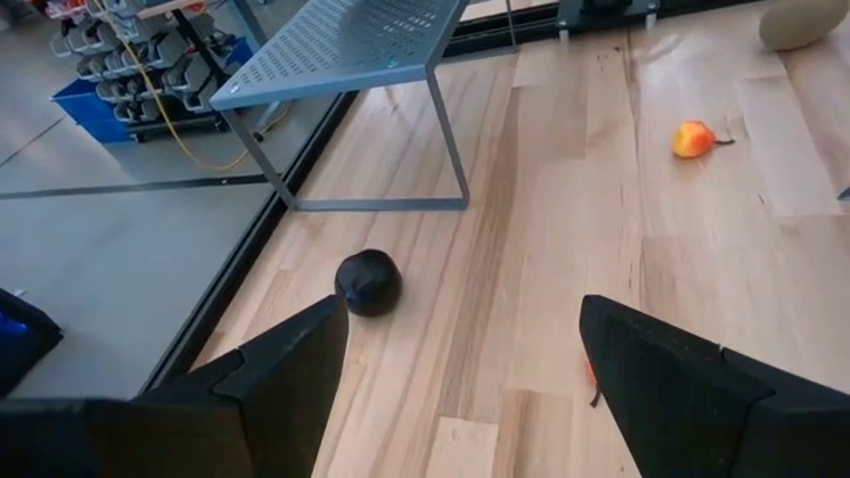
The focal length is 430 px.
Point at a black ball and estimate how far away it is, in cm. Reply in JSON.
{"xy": [368, 282], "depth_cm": 34.8}
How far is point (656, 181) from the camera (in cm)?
38.1
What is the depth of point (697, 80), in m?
0.452
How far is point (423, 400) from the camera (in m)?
0.313
